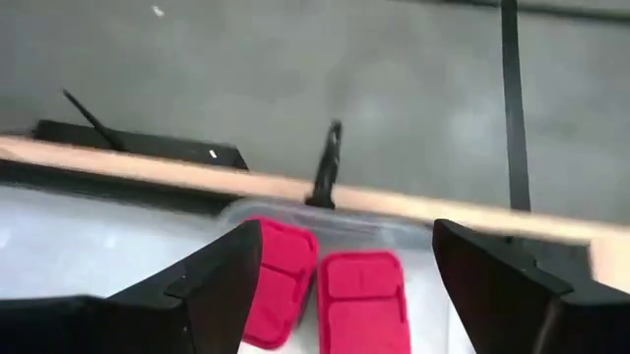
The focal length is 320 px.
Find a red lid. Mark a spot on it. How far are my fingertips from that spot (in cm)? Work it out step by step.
Where the fingertips would meet: pixel (352, 233), depth: about 10.9 cm
Red lid: pixel (361, 305), depth: about 17.0 cm
Forward = object depth - fingertip depth = 17.0 - 10.9 = 6.1 cm
Right of the fingertips: about 1.1 cm
Down from the fingertips: about 4.9 cm
Total distance = sqrt(forward^2 + right^2 + down^2) = sqrt(6.1^2 + 1.1^2 + 4.9^2) = 7.9 cm
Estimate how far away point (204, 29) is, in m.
1.453
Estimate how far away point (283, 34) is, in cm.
142.7
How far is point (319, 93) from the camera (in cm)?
131.2
